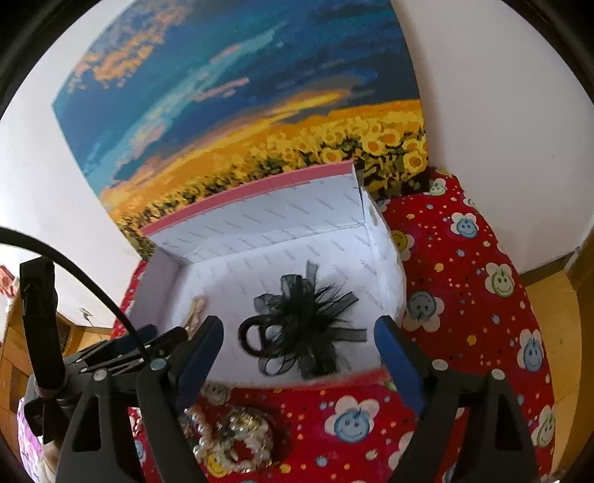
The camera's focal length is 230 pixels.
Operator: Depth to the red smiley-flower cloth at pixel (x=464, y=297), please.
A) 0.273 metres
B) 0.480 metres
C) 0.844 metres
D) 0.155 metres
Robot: D
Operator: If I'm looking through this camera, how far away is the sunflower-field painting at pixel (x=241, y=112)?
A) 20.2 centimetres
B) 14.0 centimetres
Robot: A
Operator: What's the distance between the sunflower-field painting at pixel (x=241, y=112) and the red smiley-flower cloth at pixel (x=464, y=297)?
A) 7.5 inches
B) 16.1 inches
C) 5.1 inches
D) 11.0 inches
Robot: D
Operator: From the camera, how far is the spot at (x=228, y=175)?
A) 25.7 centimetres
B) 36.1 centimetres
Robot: A
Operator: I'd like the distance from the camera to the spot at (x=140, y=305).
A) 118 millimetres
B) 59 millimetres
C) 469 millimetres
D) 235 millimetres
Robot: D
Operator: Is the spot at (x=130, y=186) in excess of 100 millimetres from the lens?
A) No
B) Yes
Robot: B
